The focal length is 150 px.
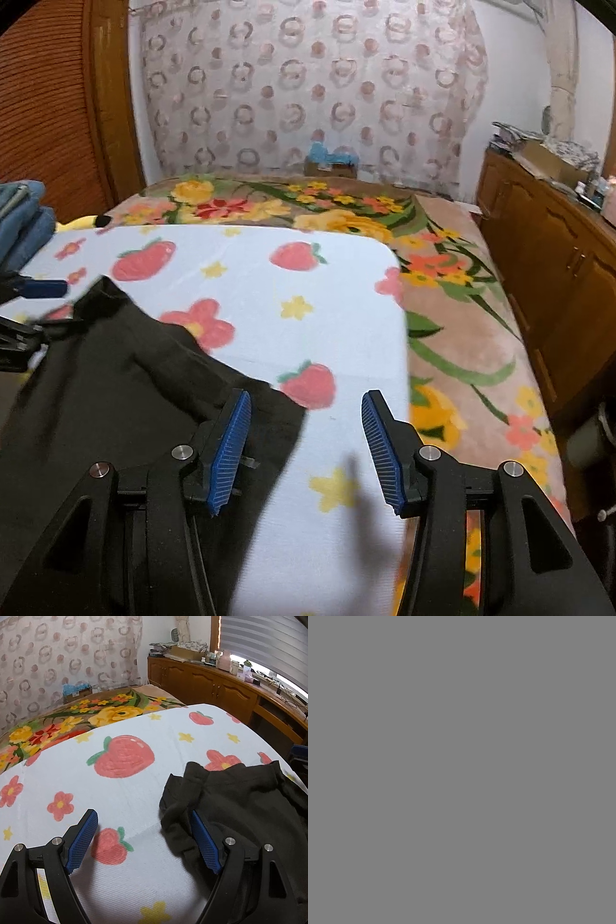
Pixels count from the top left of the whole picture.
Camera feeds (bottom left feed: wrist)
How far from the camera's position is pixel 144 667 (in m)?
1.631

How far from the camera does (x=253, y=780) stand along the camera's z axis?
0.445 ft

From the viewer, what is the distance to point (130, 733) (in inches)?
8.18

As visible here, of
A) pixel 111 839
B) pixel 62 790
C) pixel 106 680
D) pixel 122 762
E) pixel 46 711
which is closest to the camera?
pixel 111 839

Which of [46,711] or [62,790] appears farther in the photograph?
[46,711]

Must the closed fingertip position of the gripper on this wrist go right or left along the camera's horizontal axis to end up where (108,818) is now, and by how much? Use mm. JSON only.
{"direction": "left", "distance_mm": 32}

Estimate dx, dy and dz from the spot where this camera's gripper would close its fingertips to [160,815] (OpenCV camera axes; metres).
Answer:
(0.016, 0.002, 0.001)

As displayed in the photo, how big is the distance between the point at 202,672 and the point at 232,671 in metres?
0.325

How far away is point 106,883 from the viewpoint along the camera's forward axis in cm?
8.6

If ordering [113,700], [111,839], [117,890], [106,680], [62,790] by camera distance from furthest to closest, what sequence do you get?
1. [106,680]
2. [113,700]
3. [62,790]
4. [111,839]
5. [117,890]

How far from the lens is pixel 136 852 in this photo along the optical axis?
0.349 feet

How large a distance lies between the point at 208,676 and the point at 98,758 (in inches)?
54.56

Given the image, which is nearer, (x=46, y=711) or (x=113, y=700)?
(x=113, y=700)

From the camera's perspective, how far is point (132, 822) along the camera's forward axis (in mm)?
124

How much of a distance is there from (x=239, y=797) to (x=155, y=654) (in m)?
2.014

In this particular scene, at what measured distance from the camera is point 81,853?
0.071 meters

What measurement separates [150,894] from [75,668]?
1867 mm

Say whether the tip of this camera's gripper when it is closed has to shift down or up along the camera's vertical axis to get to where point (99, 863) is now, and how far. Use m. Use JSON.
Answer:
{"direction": "down", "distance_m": 0.037}

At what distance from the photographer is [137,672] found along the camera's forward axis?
5.309 feet

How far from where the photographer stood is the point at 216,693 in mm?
1123

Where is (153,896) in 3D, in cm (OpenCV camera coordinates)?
(0.2, 9.7, 8.2)

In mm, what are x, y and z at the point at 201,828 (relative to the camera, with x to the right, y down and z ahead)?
(32, 39, 89)

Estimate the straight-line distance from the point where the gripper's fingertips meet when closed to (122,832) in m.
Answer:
0.025

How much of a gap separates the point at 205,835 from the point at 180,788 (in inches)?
2.18

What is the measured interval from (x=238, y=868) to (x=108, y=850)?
3.88 inches

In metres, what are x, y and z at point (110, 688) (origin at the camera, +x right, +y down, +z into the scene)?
(-0.518, -1.034, 1.579)
